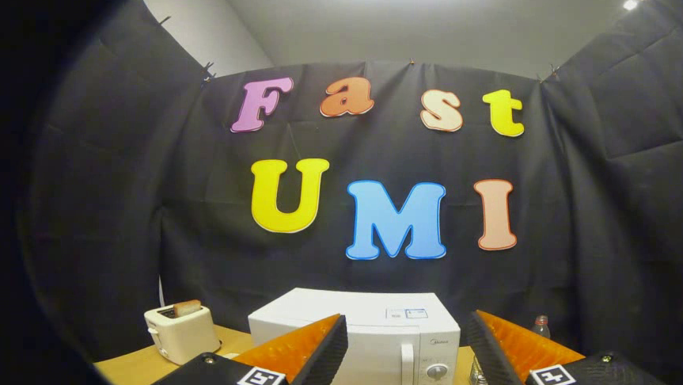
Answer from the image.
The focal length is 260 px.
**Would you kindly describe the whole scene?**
A wide-angle view shows a table with household appliances on it, in front of black fabric hung around the area. Large cut-out characters in various colours decorate the fabric. Two orange and black gripper fingers with black-and-white square markers reach in from the bottom of the view.

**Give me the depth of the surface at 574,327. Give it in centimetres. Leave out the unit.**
47.1

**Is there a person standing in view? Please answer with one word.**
No

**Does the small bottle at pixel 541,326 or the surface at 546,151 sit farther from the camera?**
surface at 546,151

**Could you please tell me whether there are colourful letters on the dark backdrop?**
Yes, there are.

